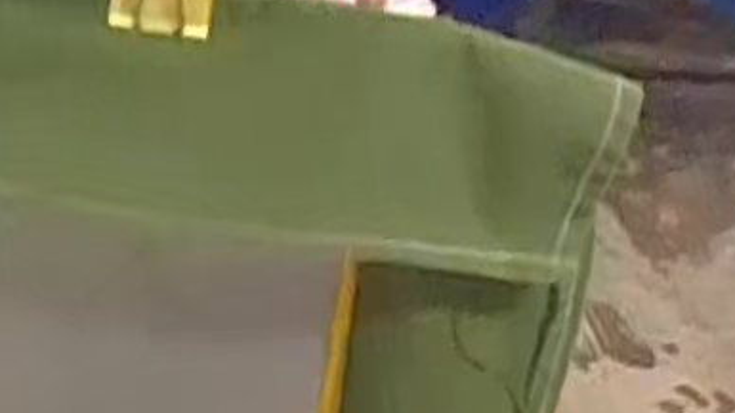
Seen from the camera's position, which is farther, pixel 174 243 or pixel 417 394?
pixel 417 394

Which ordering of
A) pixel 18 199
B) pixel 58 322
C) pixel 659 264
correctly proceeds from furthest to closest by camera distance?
pixel 659 264 > pixel 58 322 > pixel 18 199

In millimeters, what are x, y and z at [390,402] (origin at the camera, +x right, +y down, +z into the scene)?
(9, 75, 502)

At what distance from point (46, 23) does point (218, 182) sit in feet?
0.243

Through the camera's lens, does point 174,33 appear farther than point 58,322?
No

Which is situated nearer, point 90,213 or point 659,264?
point 90,213

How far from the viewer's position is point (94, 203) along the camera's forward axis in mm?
431

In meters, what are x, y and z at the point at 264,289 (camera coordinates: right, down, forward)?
(-0.038, 0.031, 0.494)

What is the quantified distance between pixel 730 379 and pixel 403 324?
2.014 metres

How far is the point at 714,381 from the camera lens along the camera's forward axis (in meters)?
2.359

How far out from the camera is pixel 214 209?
0.442 m

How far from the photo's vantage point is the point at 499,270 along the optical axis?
0.473 meters

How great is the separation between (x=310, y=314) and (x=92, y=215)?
0.112 m

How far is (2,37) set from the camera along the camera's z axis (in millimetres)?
419

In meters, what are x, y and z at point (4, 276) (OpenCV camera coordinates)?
(-0.126, 0.024, 0.462)

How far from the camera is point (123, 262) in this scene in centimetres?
46.4

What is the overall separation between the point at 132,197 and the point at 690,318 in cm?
220.3

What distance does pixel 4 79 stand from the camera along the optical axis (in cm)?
42.6

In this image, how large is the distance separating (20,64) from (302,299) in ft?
0.468

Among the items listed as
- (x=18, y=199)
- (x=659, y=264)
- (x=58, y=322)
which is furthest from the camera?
(x=659, y=264)

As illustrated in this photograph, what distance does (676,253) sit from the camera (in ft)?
8.989

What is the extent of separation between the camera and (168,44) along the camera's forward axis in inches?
16.97

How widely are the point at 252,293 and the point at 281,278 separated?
15 mm
